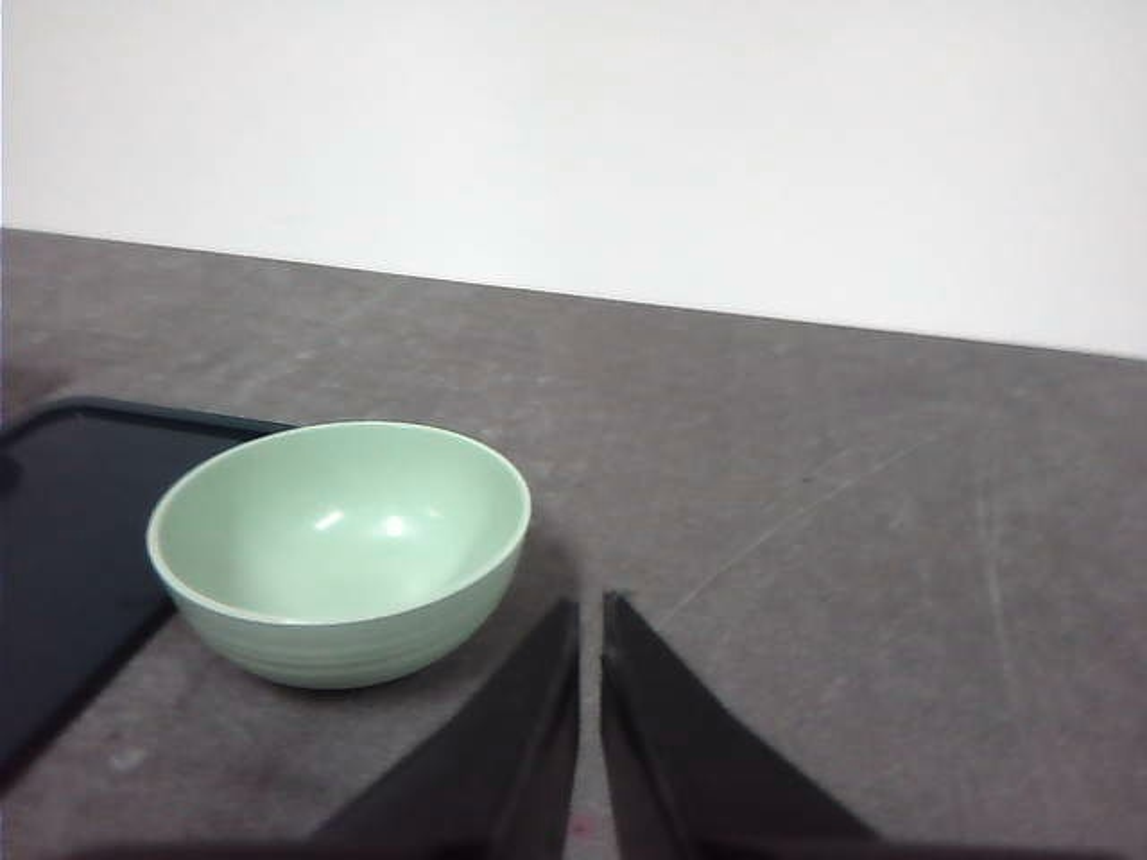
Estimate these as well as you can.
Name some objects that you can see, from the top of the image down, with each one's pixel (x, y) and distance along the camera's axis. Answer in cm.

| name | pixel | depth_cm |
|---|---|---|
| black tray | [81, 479] | 40.2 |
| light green bowl | [357, 552] | 36.9 |

